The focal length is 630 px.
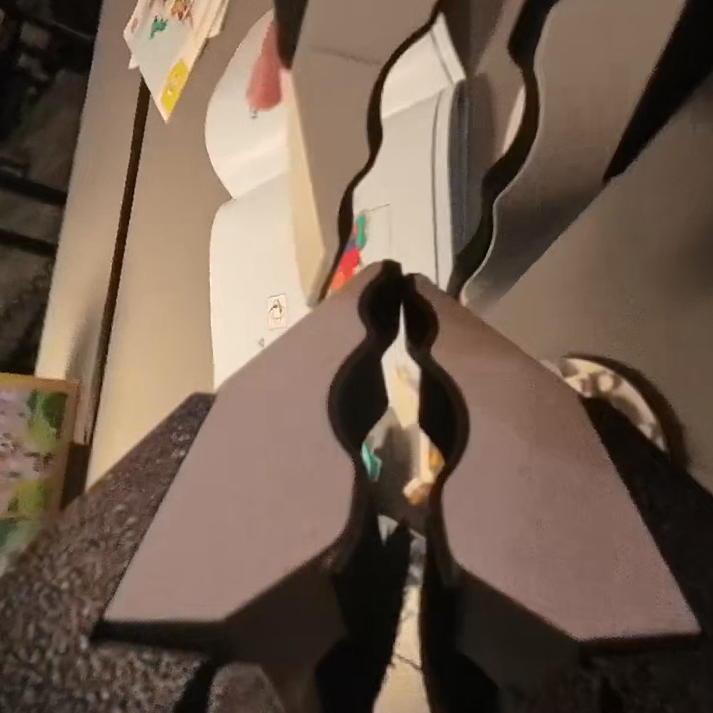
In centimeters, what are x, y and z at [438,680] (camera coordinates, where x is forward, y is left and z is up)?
(20.8, -2.8, -10.6)

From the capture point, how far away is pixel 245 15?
0.404 meters

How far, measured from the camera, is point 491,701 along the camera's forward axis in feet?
0.630

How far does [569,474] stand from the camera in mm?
81

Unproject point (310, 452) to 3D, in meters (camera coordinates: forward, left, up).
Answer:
(0.087, 0.006, -0.013)

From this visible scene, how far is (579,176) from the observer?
5.45 inches

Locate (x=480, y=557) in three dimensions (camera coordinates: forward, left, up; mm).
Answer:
(71, -15, -23)

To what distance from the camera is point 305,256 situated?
6.45 inches

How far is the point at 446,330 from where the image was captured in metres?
0.111

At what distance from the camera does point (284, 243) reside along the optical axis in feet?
1.010

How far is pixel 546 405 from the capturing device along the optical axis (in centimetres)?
9.3

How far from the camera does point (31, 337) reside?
291.4 centimetres
